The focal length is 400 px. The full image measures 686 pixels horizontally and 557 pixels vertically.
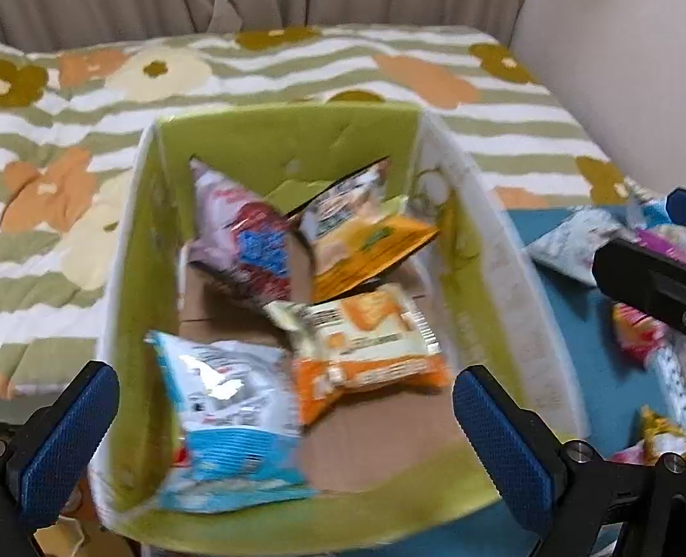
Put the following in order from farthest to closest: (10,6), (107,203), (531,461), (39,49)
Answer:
(39,49) > (10,6) > (107,203) > (531,461)

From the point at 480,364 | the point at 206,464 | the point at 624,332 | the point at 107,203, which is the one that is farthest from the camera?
the point at 107,203

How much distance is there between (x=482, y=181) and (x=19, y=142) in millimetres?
920

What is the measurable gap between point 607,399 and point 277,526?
346 mm

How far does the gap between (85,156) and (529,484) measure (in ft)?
2.949

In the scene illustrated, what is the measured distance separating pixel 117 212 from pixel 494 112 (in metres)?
0.935

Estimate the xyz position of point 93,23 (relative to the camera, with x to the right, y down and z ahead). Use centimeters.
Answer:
(-85.4, -90.7, 98.8)

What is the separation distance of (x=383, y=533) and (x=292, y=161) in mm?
312

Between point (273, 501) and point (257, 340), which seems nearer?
point (273, 501)

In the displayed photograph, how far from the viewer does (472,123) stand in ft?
2.947

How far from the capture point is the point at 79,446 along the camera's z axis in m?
0.074

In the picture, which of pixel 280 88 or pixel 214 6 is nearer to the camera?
pixel 280 88

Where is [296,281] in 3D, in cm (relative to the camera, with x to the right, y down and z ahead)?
(-4.1, 0.3, 35.5)

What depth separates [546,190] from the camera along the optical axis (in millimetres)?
786

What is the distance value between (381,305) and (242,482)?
162 mm

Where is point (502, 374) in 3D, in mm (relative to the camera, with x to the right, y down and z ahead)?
(116, 69, 267)

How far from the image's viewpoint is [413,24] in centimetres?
137.7

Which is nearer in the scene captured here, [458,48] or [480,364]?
[480,364]

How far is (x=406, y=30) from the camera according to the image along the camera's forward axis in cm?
119.6

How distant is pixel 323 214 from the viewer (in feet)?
1.091

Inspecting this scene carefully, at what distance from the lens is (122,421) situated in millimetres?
176

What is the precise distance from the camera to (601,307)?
15.68 inches

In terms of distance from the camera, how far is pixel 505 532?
257mm
